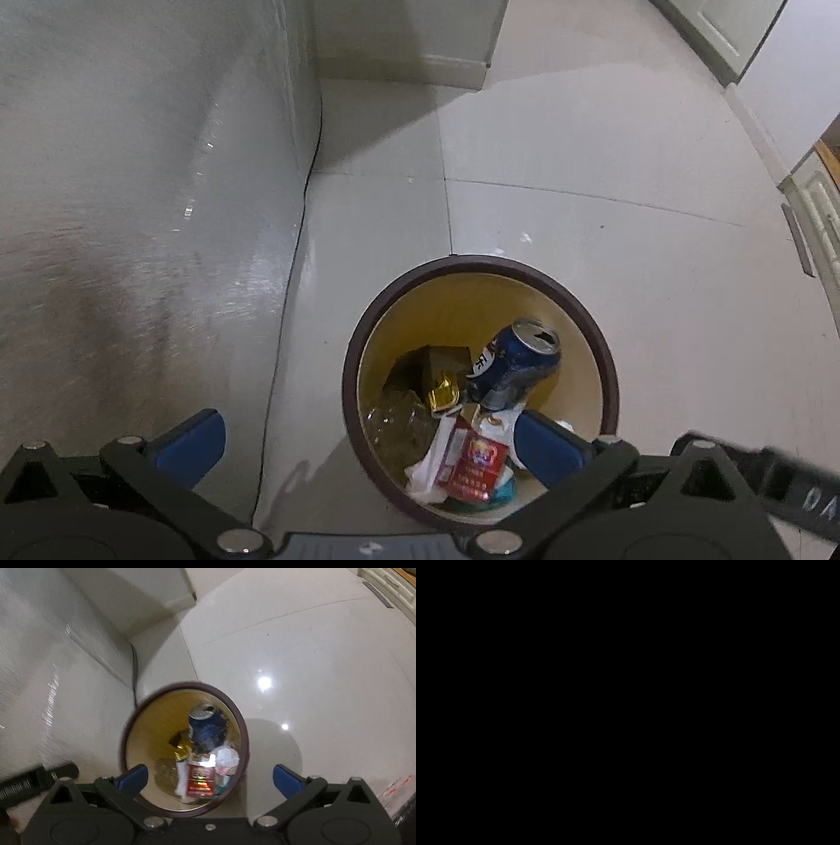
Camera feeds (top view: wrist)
Estimate the real-world distance between the brushed grey metal appliance panel located at [107, 118] and the red cigarette pack located at [473, 470]. (Unit: cm) about 39.6 centimetres
I'd like to know the distance between the dented blue drink can located at [518, 362] and the dark brownish folded scrap located at [430, 365]. (Unit: cm) about 11.5 centimetres
please estimate depth for the red cigarette pack located at [473, 470]
(Unit: cm) about 38.9 centimetres
Tell me how long the dented blue drink can located at [518, 362] is, end to end. (Unit: cm) about 11.0 centimetres
